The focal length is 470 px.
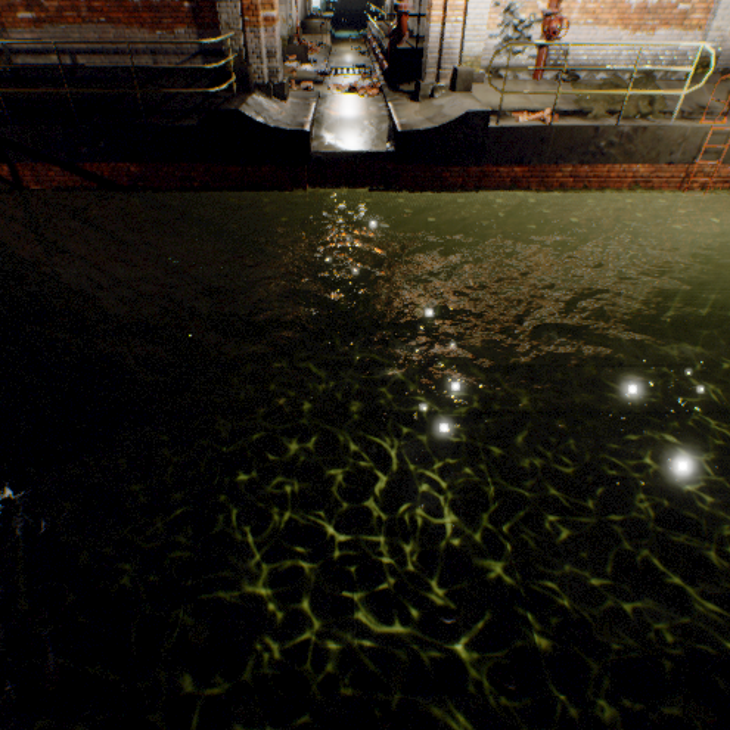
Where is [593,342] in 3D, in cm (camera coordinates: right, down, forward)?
(538, -55, 1137)

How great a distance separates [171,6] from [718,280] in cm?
1329

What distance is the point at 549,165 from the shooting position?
9.24 metres

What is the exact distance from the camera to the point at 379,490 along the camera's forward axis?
29.1 ft

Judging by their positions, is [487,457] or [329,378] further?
[329,378]

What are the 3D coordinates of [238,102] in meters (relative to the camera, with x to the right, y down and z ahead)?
(-2.46, -5.09, 8.79)

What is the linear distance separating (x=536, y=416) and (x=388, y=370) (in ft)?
10.7

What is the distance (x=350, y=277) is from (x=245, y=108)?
13.4ft

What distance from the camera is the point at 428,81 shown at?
33.4 feet

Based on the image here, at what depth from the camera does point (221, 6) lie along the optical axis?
8.96m

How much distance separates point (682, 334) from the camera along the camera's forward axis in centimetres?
1154

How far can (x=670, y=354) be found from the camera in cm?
1129

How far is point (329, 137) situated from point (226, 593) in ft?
27.6

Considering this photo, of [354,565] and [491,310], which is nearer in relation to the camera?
[354,565]

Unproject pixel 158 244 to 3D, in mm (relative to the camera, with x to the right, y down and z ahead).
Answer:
(-4498, -2641, 9963)

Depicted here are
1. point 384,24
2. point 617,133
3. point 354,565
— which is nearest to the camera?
point 354,565

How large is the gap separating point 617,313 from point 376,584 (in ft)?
27.9

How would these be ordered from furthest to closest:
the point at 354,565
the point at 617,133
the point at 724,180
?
the point at 724,180, the point at 617,133, the point at 354,565

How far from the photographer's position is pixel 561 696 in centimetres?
626

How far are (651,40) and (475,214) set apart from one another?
522 centimetres

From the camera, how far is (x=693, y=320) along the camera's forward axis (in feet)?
37.8

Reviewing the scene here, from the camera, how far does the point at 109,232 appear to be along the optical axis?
9749mm

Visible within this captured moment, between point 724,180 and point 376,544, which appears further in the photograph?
point 724,180
